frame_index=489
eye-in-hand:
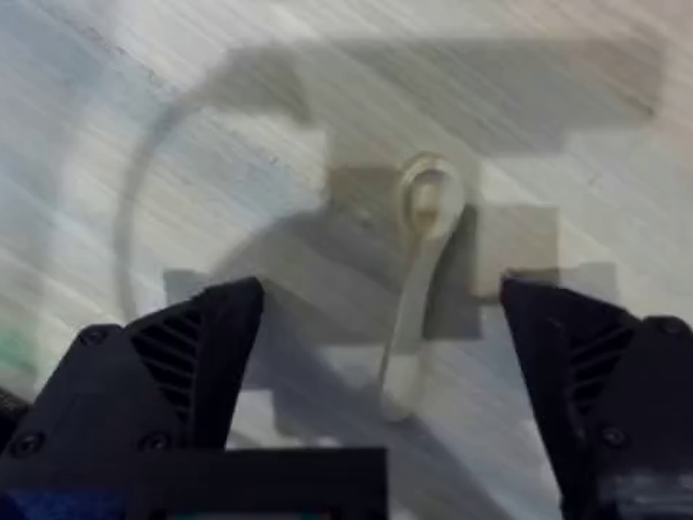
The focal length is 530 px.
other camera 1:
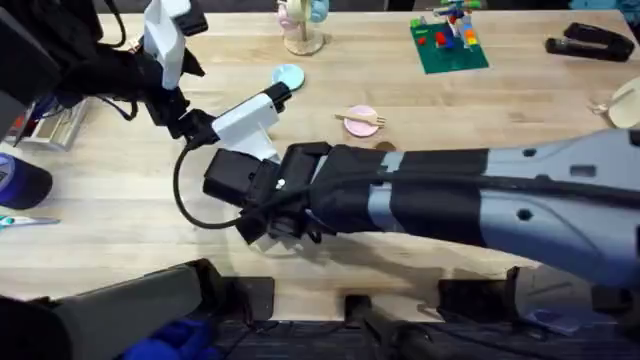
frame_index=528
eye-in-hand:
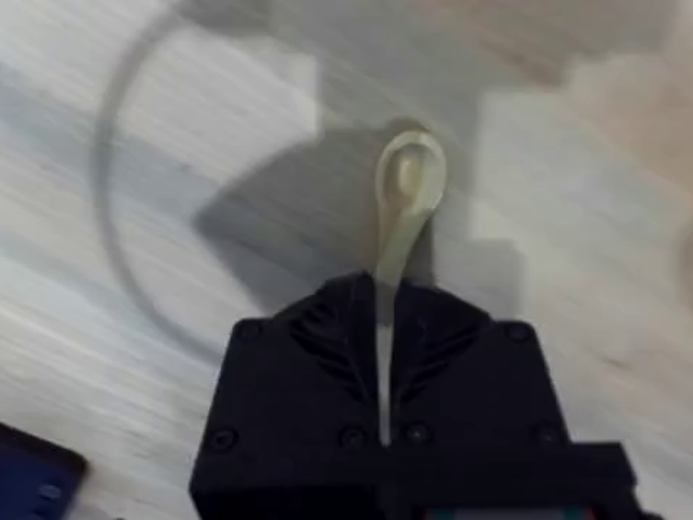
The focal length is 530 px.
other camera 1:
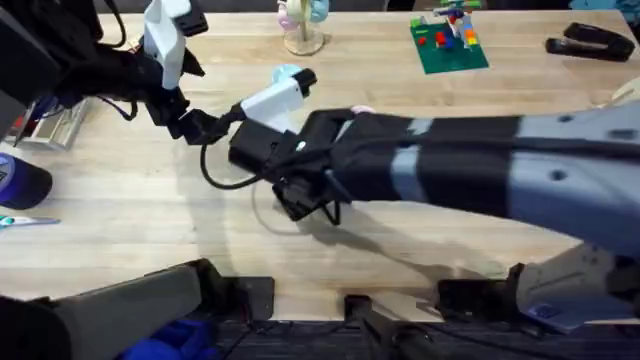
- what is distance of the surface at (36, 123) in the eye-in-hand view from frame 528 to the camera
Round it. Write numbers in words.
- Nineteen centimetres
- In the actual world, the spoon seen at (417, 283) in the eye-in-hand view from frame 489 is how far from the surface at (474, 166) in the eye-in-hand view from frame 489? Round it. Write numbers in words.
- Five centimetres
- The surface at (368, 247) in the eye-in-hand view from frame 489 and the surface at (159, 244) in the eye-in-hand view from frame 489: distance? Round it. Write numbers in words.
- Eight centimetres
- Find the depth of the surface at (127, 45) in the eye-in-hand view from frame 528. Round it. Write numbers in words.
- Eighteen centimetres
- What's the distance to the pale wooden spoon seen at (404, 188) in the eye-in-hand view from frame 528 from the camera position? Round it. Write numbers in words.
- Twenty-one centimetres
